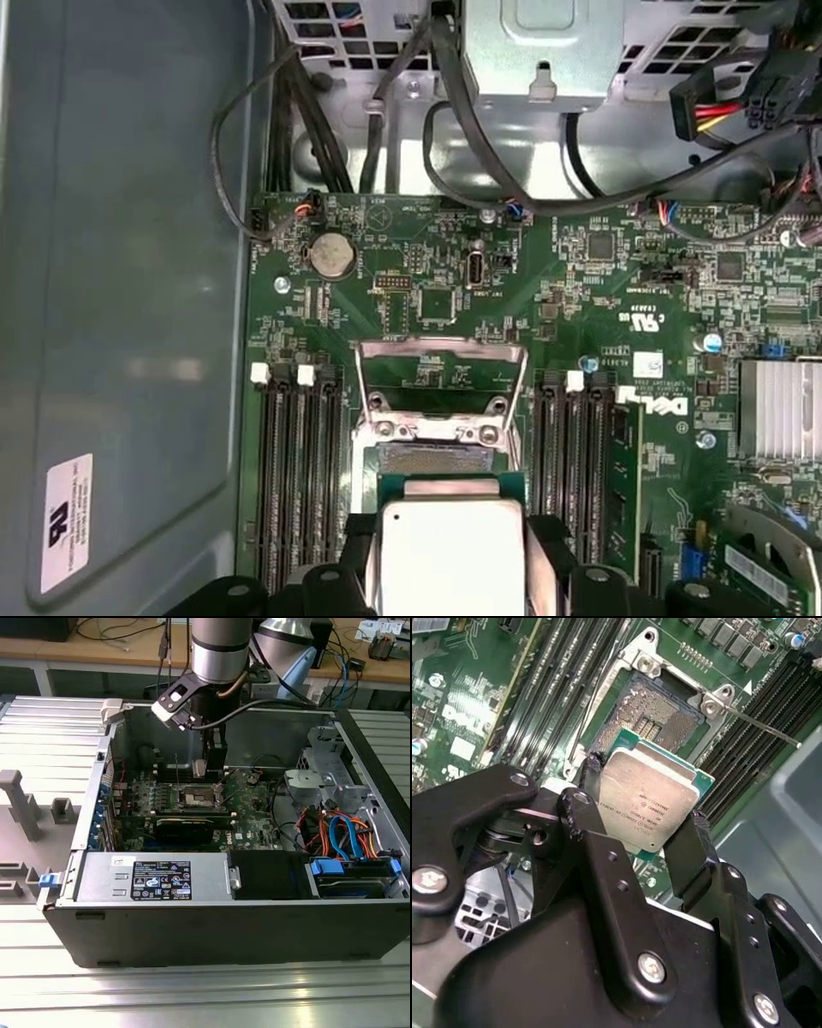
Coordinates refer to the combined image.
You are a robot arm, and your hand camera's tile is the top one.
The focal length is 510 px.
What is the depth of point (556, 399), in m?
0.223
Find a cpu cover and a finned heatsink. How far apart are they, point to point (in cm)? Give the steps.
Cpu cover: pixel (440, 375), depth: about 23.3 cm
Finned heatsink: pixel (780, 411), depth: about 21.7 cm
Difference across the image: about 14.7 cm
Depth difference = 23.3 - 21.7 = 1.6 cm
Total distance = sqrt(difference across the image^2 + depth difference^2) = sqrt(14.7^2 + 1.6^2) = 14.8 cm
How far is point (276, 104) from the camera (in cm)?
25.3
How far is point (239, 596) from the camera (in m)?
0.097
